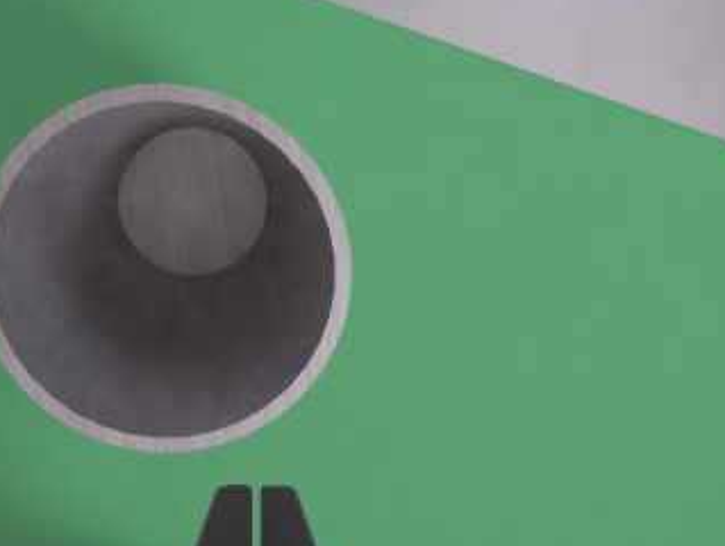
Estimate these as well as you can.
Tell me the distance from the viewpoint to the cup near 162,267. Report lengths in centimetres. 24.2 cm
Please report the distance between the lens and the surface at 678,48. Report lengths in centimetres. 108.7 cm
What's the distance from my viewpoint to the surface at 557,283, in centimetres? 26.4 cm
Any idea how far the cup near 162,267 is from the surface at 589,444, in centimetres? 14.6 cm
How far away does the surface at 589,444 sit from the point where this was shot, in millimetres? 278 mm
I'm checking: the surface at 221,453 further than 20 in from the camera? no
